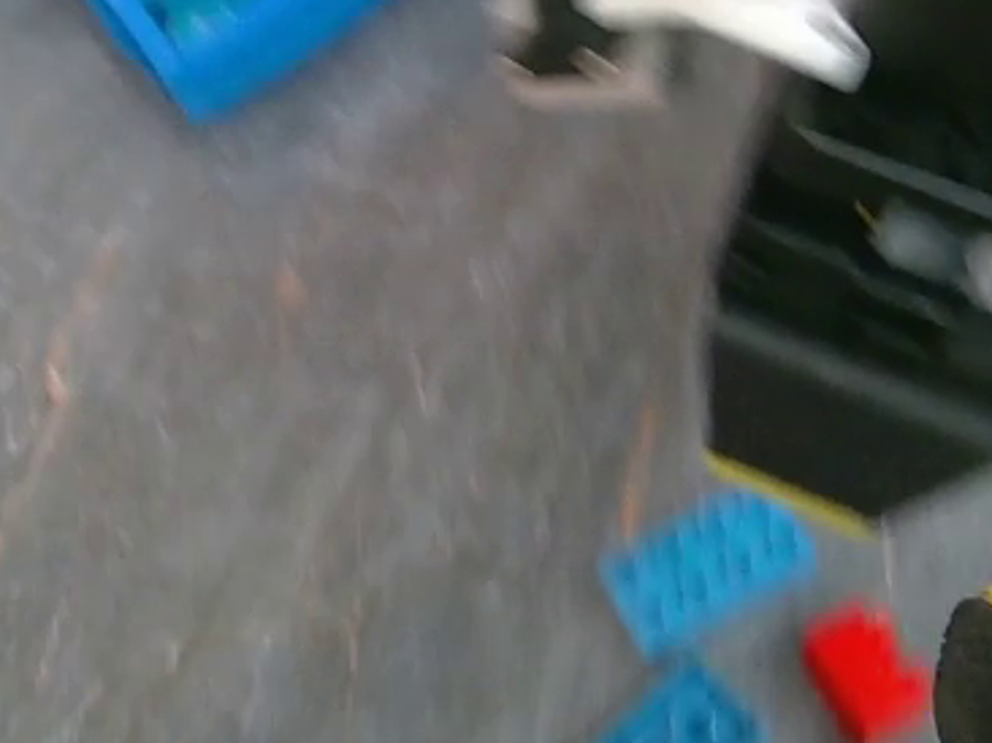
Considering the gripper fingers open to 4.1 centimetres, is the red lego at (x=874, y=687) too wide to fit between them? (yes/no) No.
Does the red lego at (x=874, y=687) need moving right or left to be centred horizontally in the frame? left
